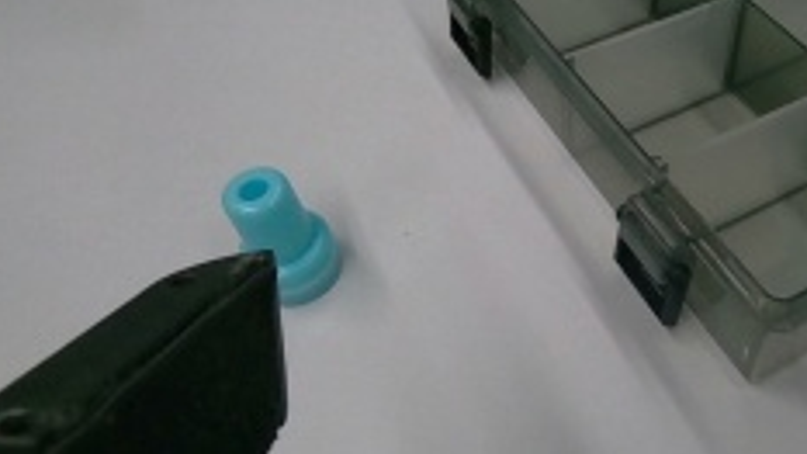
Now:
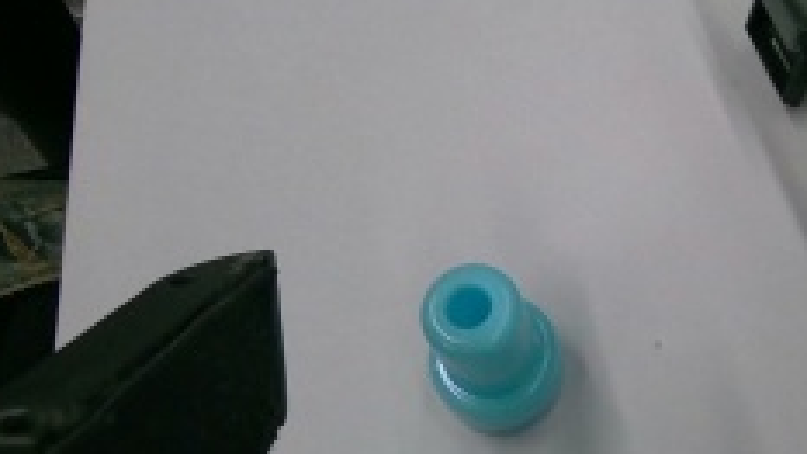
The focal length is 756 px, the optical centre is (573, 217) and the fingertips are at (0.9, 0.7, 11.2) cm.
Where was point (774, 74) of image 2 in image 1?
[472, 60]
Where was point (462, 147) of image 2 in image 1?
[258, 140]
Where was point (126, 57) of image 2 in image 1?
out of view
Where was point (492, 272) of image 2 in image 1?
[271, 171]
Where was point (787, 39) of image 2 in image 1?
[467, 30]
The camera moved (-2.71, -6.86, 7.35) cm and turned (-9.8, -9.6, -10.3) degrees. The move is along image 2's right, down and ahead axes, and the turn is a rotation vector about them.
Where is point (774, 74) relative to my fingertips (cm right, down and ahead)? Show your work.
In image 1: (472, 60)
Lens distortion: small
With the camera's turn undone = (472, 60) rotated by (9.8, 9.6, 10.3) degrees = (640, -85)
Shift in y = -85 - 74 = -159 px
Pixels from centre = -85 - 217 = -302 px
Depth = (focal length * move down - pixels from centre * move ahead) / shift = (756 * (-6.86) - (-302) * 7.35) / (-159) = (-5186.16 - (-2219.7)) / (-159) = -2966.46 / (-159) = 18.7 cm
Right of the camera = (x - centre x) * depth / focal length = (774 - 573) * 18.7 / 756 = 5.0 cm
Down from the camera = (y - centre y) * depth / focal length = (74 - 217) * 18.7 / 756 = -3.5 cm
Offset = (right, down, depth) - fingertips = (5.0, -3.5, 18.7) - (0.9, 0.7, 11.2) = (4.1, -4.2, 7.5) cm
Would the fingertips close on that exact spot? no
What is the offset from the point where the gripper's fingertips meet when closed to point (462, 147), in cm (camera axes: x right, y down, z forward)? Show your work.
In image 1: (258, 140)
Lens distortion: small
With the camera's turn undone = (258, 140) rotated by (9.8, 9.6, 10.3) degrees = (419, -30)
Shift in y = -30 - 147 = -177 px
Pixels from centre = -30 - 217 = -247 px
Depth = (focal length * move down - pixels from centre * move ahead) / shift = (756 * (-6.86) - (-247) * 7.35) / (-177) = (-5186.16 - (-1815.45)) / (-177) = -3370.71 / (-177) = 19.0 cm
Right of the camera = (x - centre x) * depth / focal length = (462 - 573) * 19.0 / 756 = -2.8 cm
Down from the camera = (y - centre y) * depth / focal length = (147 - 217) * 19.0 / 756 = -1.8 cm
Offset = (right, down, depth) - fingertips = (-2.8, -1.8, 19.0) - (0.9, 0.7, 11.2) = (-3.7, -2.5, 7.8) cm
Would the fingertips close on that exact spot? no
